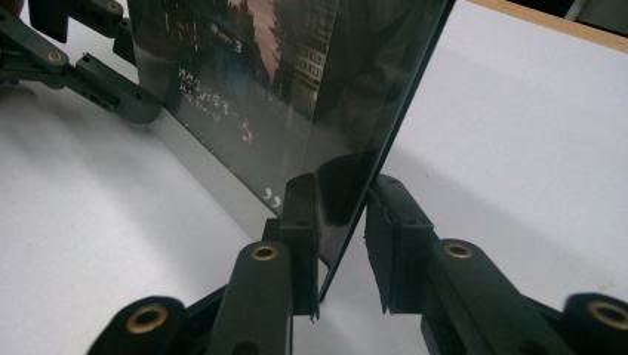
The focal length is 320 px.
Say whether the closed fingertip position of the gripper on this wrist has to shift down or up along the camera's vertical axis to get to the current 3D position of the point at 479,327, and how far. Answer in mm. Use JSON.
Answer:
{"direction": "down", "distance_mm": 17}

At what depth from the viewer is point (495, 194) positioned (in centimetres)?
17.9

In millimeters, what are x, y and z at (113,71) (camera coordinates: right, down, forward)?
(-102, -54, 163)

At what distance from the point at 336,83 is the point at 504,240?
0.439 ft

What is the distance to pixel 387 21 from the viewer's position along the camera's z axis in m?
0.064

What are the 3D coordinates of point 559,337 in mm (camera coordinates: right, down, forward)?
(36, 24, 47)

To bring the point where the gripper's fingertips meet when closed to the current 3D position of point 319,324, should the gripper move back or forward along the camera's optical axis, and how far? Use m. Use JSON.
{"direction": "forward", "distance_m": 0.020}

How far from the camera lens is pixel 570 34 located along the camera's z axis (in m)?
0.329

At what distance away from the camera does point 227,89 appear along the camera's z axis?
4.52 inches

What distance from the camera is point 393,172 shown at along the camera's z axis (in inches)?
7.34

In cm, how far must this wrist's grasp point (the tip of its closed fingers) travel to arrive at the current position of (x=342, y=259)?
5.1

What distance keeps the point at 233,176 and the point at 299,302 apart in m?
0.081

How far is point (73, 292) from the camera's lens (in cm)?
13.7

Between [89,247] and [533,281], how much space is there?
207mm

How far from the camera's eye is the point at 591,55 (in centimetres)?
27.9

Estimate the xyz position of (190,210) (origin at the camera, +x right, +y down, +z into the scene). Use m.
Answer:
(-0.063, 0.017, 0.166)

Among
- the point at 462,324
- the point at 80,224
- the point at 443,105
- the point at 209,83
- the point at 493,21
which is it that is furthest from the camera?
the point at 493,21

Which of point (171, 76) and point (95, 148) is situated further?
point (95, 148)

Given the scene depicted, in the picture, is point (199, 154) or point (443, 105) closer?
point (199, 154)

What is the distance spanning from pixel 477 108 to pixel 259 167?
0.180 m

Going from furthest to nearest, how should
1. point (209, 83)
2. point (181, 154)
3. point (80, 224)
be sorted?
point (181, 154), point (80, 224), point (209, 83)

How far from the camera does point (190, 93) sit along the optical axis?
0.501 ft

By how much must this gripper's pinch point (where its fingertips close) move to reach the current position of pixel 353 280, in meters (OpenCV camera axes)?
(0.009, 0.040, 0.033)

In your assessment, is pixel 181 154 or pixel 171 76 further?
pixel 181 154

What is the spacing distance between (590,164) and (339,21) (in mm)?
207

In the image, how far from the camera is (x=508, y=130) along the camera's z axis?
21.3 centimetres

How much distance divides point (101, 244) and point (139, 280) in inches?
1.15
